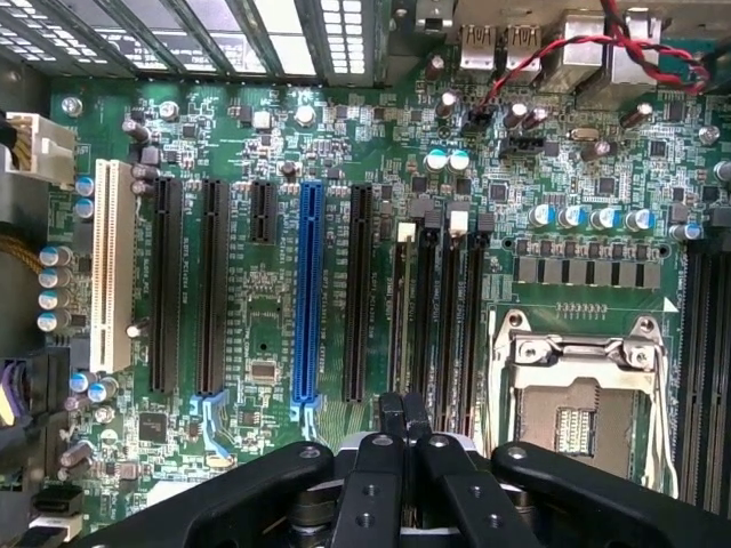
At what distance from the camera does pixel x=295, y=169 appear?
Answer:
Around 18.9 cm.
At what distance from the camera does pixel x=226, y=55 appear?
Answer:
Around 17.0 cm.
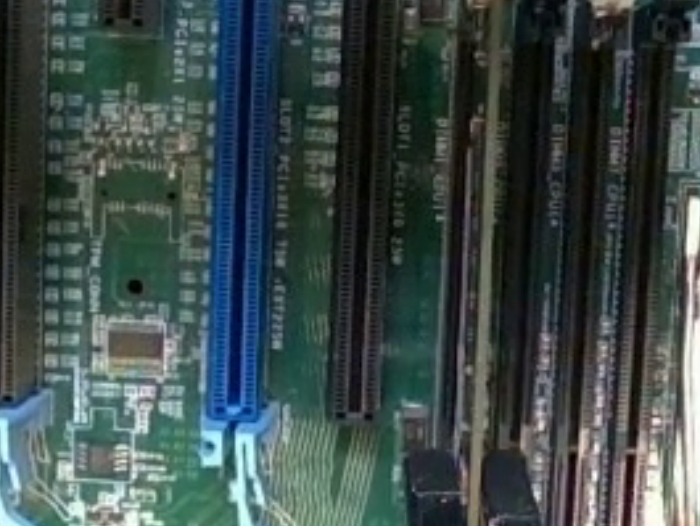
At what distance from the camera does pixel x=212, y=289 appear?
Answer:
Around 17.6 cm.
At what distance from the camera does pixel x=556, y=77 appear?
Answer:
Around 17.6 cm.
